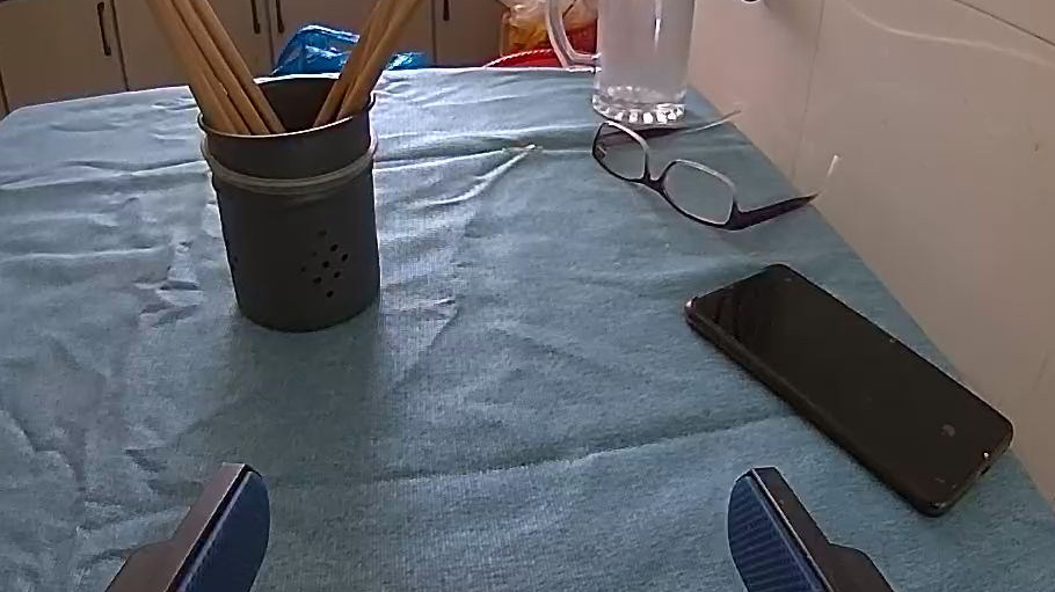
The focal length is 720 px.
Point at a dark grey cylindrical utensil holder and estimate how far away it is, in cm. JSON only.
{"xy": [293, 196], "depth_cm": 28.9}
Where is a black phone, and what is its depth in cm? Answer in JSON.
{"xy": [900, 415], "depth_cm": 27.0}
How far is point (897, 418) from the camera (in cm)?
26.8
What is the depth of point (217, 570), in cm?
8.8
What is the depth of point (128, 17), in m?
1.38
